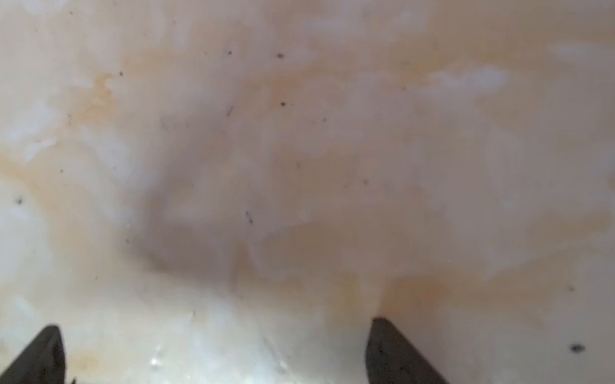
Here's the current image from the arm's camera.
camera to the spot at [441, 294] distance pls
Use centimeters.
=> Close to 11.1 centimeters.
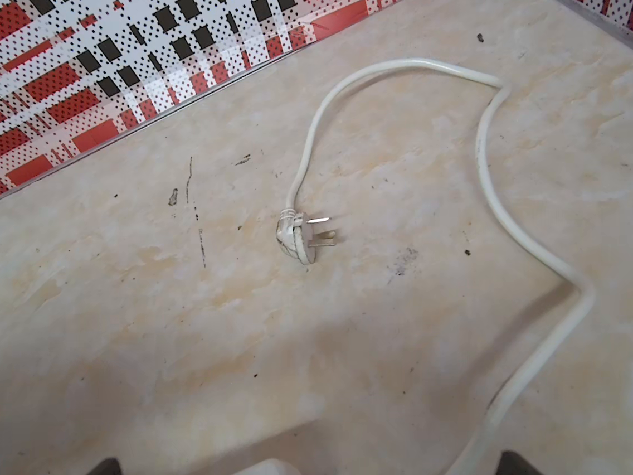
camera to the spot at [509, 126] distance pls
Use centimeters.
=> Close to 28.3 centimeters.
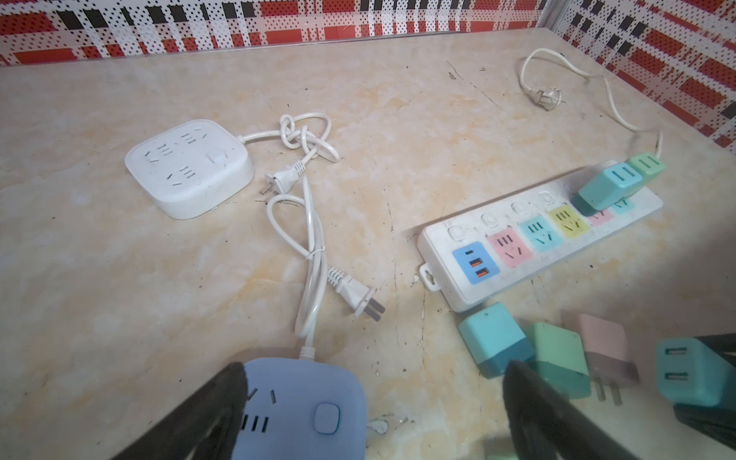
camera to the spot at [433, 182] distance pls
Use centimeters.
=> Close to 33.0 centimeters.
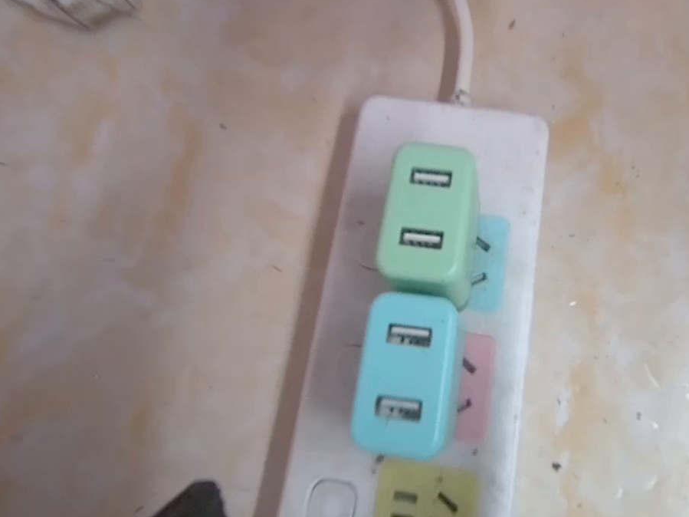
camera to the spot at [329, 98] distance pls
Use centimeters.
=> Close to 25.4 centimeters.
